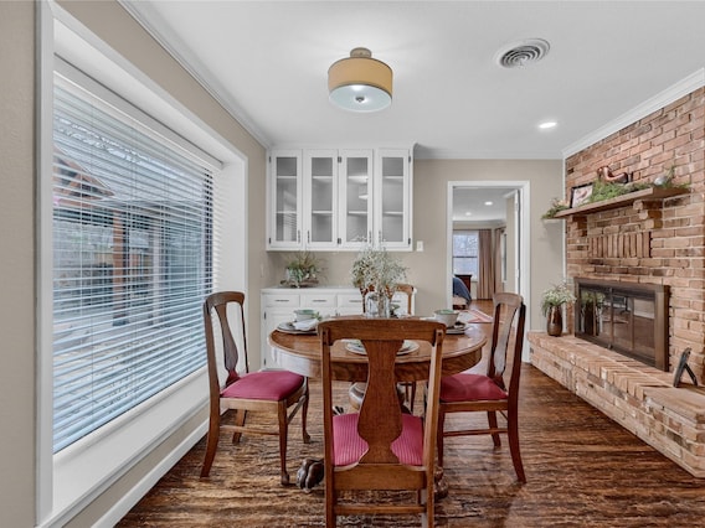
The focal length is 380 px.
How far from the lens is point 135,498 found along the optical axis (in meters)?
1.85

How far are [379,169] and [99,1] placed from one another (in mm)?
2647

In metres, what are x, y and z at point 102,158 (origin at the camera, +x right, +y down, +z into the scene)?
(-1.22, -0.52, 1.92)

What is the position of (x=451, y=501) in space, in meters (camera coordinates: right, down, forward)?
(0.48, 1.16, 1.83)

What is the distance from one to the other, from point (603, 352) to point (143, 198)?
3687 millimetres

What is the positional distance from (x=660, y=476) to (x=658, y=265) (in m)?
1.53

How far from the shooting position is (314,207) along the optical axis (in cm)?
395

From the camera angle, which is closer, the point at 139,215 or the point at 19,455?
the point at 19,455

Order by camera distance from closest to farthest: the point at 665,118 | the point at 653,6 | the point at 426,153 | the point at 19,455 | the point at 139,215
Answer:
the point at 19,455
the point at 653,6
the point at 139,215
the point at 665,118
the point at 426,153

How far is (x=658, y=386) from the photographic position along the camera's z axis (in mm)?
2377

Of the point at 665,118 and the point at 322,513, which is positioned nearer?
the point at 322,513

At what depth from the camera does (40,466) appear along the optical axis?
1285 millimetres

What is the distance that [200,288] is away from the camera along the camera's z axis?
10.0ft

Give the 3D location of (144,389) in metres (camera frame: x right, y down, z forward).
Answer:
(-1.21, 0.74, 2.27)

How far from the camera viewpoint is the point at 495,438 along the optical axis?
7.67 ft

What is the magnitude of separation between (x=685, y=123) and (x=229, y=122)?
330 cm

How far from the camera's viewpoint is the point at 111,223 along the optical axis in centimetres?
200

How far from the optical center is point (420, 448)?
145 centimetres

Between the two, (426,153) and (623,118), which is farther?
(426,153)

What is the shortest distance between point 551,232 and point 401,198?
1.80 meters

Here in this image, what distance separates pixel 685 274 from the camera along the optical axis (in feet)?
8.26

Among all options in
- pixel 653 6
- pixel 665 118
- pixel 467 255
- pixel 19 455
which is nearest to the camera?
pixel 19 455

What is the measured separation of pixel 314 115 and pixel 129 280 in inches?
74.7
